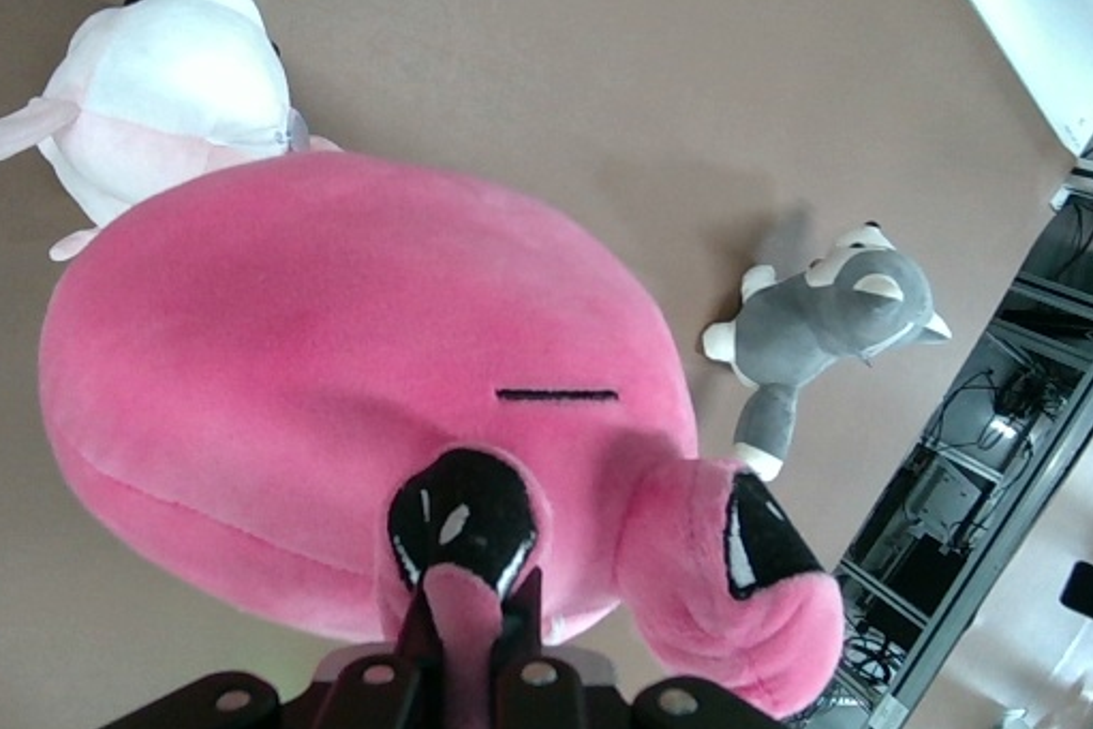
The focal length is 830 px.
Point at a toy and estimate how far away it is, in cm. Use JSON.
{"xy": [349, 381], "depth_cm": 17.3}
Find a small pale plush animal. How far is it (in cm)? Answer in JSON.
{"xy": [165, 92], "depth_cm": 34.3}
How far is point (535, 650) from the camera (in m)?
0.128
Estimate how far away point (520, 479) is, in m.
0.155
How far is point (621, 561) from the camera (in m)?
0.185
